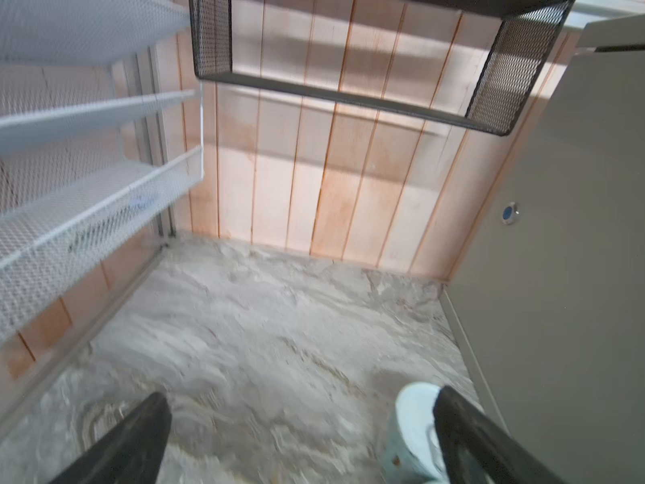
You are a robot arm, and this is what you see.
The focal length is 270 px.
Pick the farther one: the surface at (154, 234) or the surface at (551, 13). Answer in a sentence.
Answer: The surface at (154, 234), it's more distant.
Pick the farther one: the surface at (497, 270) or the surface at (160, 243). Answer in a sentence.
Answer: The surface at (160, 243), it's more distant.
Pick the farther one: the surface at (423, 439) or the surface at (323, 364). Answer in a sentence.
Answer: The surface at (323, 364), it's more distant.
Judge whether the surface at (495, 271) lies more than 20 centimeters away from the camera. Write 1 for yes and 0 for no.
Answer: 1
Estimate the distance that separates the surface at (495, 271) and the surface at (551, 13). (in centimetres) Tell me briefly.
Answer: About 24.3 centimeters apart.
